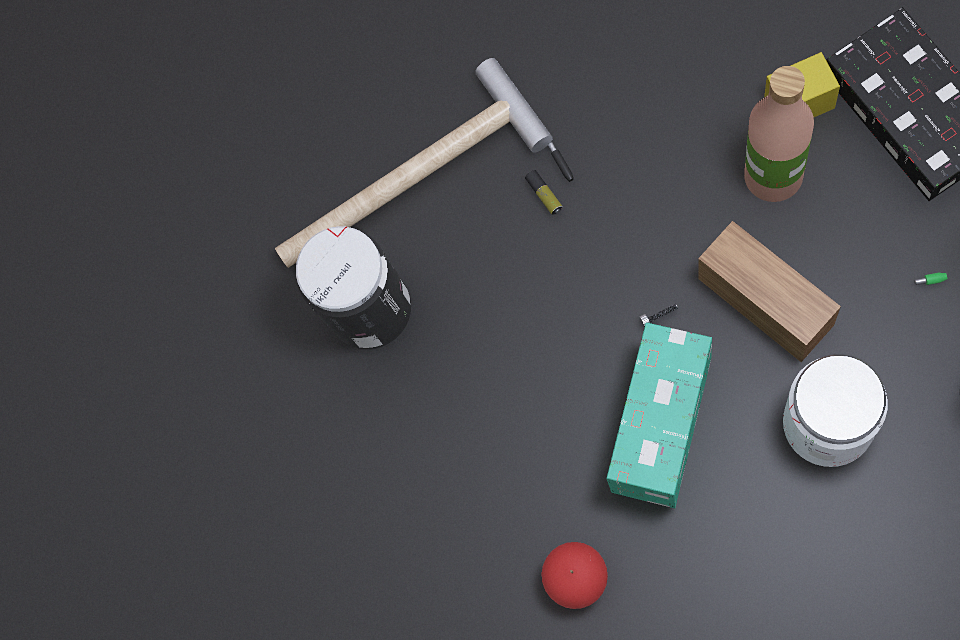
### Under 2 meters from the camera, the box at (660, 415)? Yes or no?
yes

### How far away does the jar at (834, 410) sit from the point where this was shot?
1.34 meters

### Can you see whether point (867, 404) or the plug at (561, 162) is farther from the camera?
the plug at (561, 162)

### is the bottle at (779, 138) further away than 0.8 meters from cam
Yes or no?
yes

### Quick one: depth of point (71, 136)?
1.65 meters

